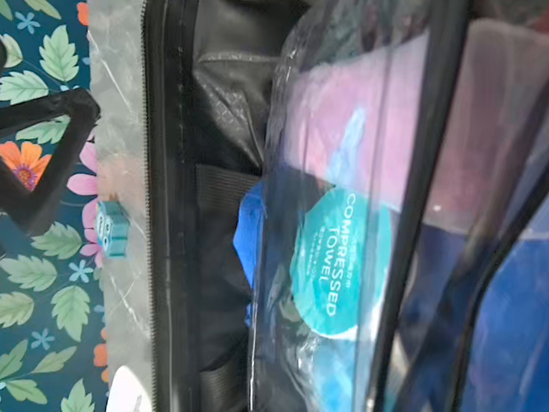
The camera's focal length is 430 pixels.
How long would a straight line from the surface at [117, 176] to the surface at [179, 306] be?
They're about 0.423 metres apart.
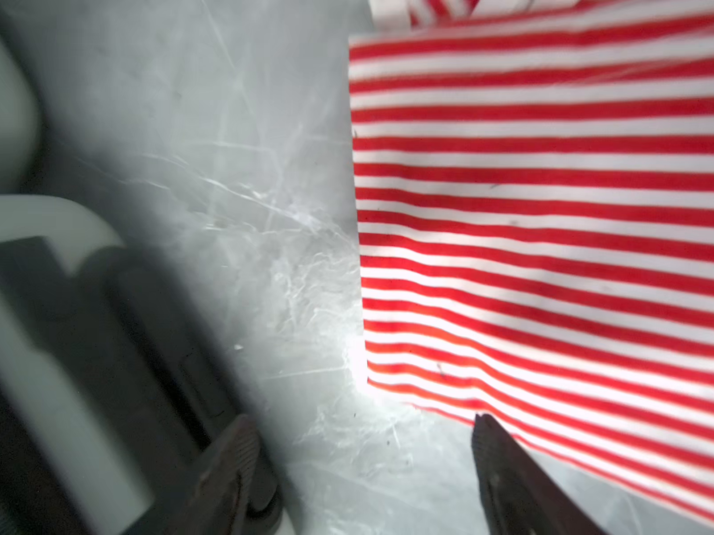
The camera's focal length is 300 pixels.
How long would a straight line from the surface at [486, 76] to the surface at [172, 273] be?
They're about 0.214 metres apart.
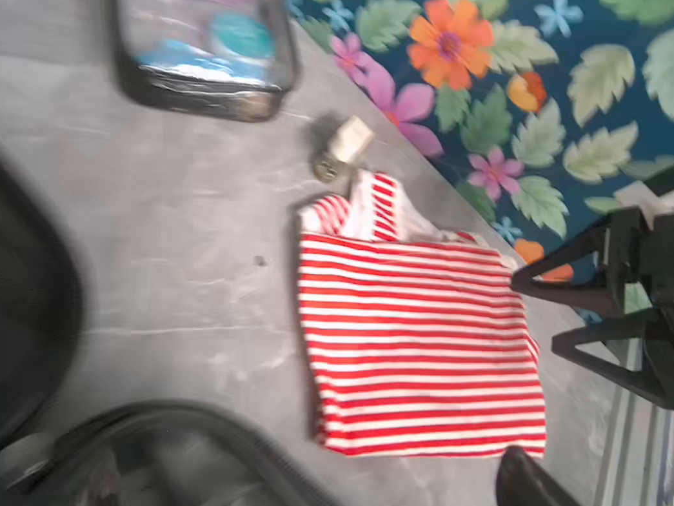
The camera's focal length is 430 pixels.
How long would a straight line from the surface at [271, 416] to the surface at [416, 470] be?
They're about 0.116 metres apart.
